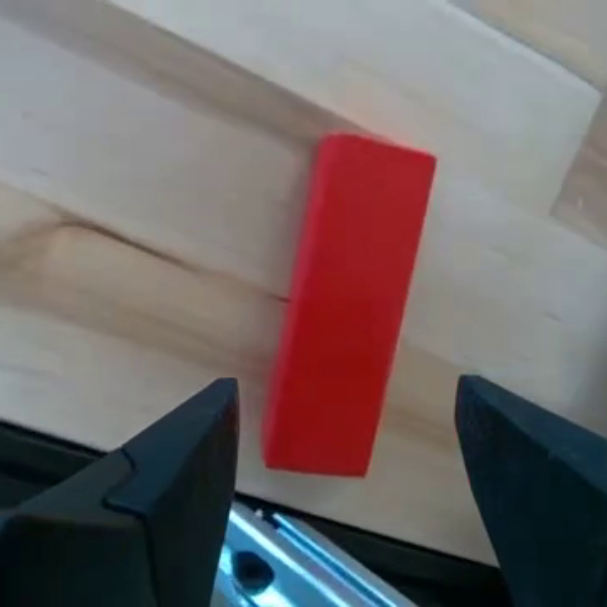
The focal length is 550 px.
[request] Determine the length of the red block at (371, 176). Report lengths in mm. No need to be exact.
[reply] Estimated 79mm.
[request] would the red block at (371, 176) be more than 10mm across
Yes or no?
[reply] Yes
